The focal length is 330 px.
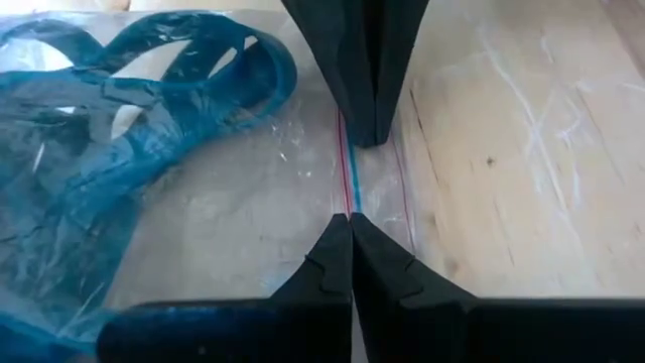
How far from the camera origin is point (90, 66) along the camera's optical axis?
0.442ft

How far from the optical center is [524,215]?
106 millimetres

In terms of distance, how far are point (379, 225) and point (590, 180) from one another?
0.241ft

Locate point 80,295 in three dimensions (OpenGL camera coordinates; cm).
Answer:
(-7.9, -3.7, -10.5)

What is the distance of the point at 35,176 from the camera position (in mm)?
115

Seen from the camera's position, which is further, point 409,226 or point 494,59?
point 494,59

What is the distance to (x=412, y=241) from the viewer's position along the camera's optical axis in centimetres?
10.7

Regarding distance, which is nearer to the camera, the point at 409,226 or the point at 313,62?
the point at 409,226

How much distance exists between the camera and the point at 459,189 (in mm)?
112

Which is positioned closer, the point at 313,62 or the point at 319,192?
the point at 319,192

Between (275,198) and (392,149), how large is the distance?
4.6cm

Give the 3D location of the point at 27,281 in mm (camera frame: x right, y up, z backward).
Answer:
(-94, -32, -103)

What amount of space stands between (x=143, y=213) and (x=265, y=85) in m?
0.067

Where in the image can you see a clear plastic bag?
(252, 192)

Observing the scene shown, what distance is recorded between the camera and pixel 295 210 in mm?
117

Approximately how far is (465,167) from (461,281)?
40mm

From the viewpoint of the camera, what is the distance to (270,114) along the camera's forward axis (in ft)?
0.431

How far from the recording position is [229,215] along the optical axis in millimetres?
117
